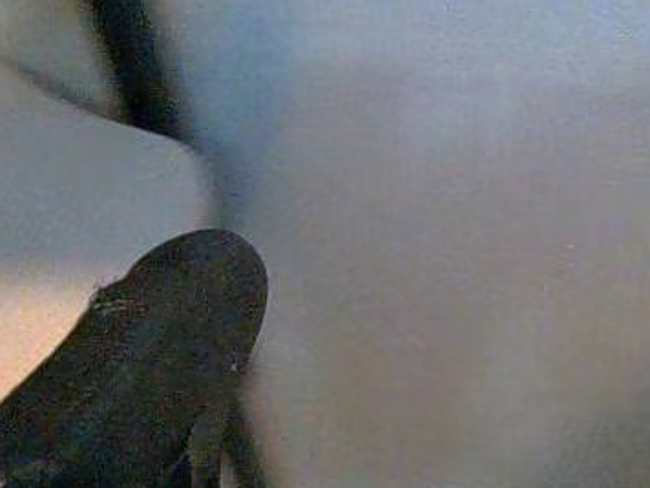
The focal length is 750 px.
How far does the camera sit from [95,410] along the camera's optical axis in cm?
6.6

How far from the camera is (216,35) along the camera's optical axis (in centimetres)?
36.9

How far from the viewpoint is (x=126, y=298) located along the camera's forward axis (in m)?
0.083

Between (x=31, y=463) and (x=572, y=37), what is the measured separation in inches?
12.38

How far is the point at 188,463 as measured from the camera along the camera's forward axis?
79 mm

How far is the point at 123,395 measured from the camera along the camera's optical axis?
0.068 metres

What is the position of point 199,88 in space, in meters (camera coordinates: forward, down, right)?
(0.394, -0.080, -0.063)

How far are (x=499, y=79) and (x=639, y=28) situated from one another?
70mm

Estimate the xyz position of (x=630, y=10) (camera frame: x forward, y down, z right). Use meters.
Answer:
(0.307, -0.102, 0.133)

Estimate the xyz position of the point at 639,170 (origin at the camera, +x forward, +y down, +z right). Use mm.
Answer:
(369, -38, 164)

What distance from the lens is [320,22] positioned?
13.80 inches

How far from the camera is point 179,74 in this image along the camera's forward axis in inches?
15.41

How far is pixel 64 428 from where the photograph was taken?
0.065 meters

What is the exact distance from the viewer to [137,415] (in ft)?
0.229
